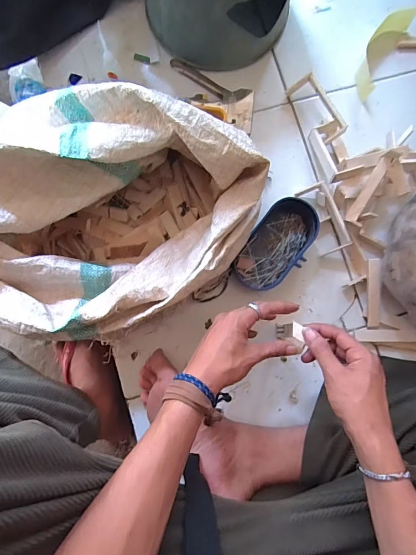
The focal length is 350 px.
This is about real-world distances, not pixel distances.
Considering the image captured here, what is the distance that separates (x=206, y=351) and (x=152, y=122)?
281 millimetres

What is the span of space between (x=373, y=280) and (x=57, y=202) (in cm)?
47.2

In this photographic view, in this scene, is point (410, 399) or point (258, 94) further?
point (258, 94)

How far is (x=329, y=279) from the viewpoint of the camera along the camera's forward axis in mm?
564

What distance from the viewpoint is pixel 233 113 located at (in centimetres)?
56.3

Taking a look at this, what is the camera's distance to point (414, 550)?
0.312m

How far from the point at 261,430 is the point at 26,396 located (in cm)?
31.4

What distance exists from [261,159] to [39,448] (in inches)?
14.30

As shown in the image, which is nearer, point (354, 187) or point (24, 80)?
point (354, 187)

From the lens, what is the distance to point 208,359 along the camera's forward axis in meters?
0.387

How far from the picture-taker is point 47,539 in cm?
27.1

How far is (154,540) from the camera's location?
292 millimetres

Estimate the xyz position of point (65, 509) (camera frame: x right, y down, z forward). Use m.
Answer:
(-0.117, 0.190, 0.284)

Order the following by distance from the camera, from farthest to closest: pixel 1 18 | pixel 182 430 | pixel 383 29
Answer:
pixel 383 29
pixel 1 18
pixel 182 430

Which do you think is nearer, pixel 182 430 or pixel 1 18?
pixel 182 430

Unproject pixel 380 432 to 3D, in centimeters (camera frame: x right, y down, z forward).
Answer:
(17.6, 15.8, 35.3)

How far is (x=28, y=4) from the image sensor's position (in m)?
0.508

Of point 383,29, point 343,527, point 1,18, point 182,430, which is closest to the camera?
point 182,430

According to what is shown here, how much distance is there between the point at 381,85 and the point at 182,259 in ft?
1.536

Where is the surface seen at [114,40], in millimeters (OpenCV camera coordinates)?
(-162, -408, 599)

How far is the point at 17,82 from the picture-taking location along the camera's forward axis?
0.656 meters

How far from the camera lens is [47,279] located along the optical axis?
1.474 feet

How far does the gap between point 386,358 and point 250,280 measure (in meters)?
0.246
